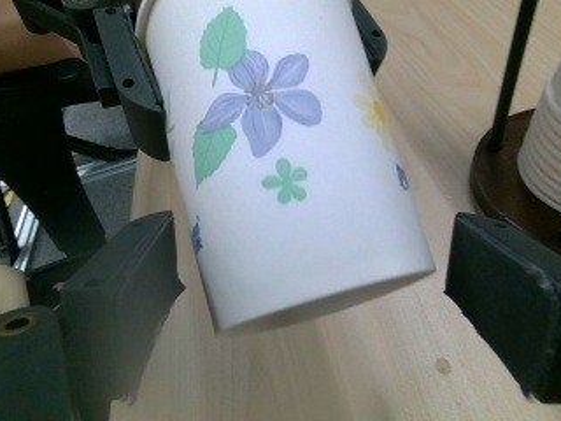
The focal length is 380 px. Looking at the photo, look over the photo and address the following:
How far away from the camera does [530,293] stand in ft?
0.227

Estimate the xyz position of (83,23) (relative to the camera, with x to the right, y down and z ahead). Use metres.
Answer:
(-0.059, -0.056, 0.113)

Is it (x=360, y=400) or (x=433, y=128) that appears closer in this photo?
(x=360, y=400)

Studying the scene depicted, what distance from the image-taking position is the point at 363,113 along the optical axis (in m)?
0.083

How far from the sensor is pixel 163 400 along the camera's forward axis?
174mm

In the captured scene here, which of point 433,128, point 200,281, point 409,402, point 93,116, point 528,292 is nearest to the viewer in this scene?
point 528,292

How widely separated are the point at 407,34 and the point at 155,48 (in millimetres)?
287

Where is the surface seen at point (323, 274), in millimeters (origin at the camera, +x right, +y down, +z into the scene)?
(8, 12, 71)

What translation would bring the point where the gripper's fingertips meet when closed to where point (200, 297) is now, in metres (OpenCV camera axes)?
(-0.051, 0.038, 0.091)

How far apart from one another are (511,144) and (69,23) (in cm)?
21.6

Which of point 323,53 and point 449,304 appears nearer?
point 323,53

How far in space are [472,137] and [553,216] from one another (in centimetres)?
7.5

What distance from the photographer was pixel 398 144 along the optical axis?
0.244 metres

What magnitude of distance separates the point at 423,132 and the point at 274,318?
20.7 cm

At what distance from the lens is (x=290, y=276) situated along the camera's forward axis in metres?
0.072

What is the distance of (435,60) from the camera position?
0.958 feet

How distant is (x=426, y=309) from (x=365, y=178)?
0.122 meters

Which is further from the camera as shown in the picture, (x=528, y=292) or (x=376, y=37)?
(x=376, y=37)

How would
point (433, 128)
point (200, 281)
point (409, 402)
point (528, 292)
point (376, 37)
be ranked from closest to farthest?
point (528, 292) → point (376, 37) → point (409, 402) → point (200, 281) → point (433, 128)

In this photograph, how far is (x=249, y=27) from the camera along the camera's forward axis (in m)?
0.084

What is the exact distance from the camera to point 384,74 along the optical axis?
0.295 metres

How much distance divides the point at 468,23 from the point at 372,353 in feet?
0.943

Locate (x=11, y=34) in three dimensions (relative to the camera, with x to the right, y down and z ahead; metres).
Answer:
(-0.197, -0.129, 0.275)

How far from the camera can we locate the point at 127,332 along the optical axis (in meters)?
0.067

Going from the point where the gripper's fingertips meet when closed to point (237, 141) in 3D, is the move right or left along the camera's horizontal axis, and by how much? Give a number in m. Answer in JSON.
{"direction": "left", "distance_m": 0.017}

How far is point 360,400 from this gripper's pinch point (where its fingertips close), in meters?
0.088

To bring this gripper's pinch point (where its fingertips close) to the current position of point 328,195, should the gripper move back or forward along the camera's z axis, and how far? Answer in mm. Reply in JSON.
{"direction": "back", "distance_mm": 38}
